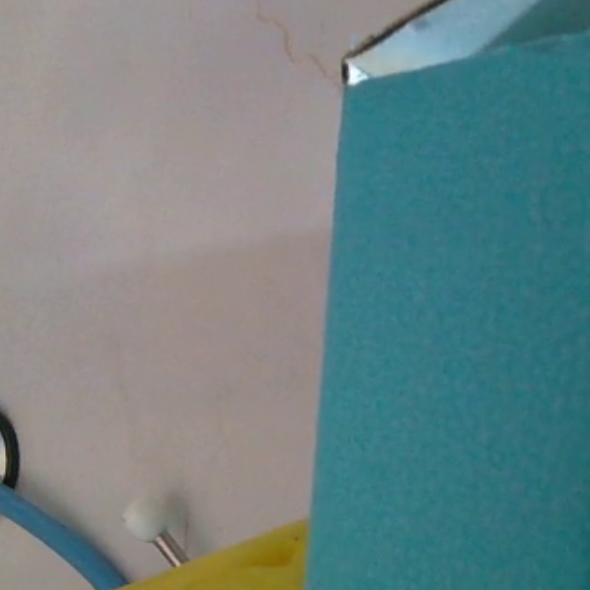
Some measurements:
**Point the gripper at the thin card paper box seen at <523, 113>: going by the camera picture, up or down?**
Up.

